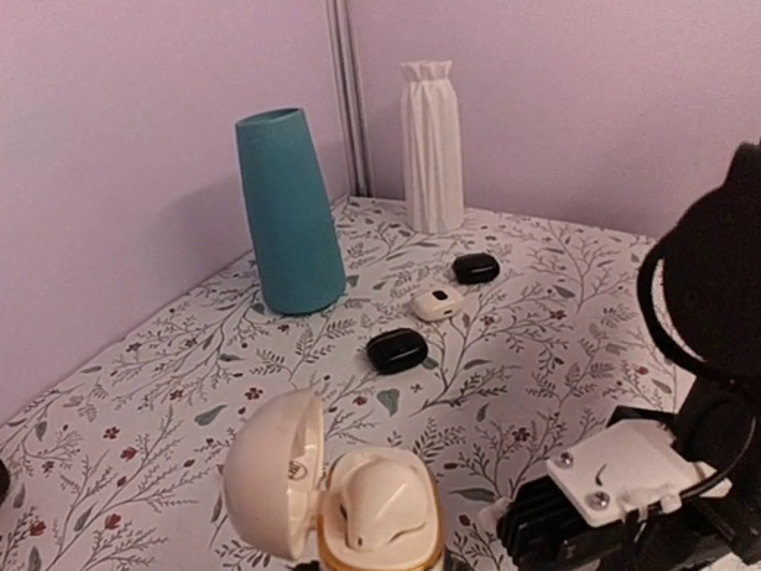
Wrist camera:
The width of the lid at pixel (274, 458) is 0.6 inches.
The width of the earbud at pixel (385, 498) is 0.6 inches.
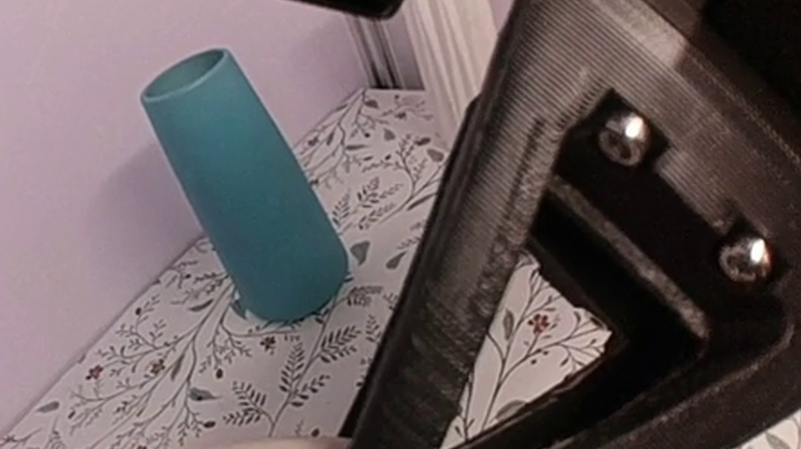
The width of the teal cup at pixel (257, 206) is 3.3 inches.
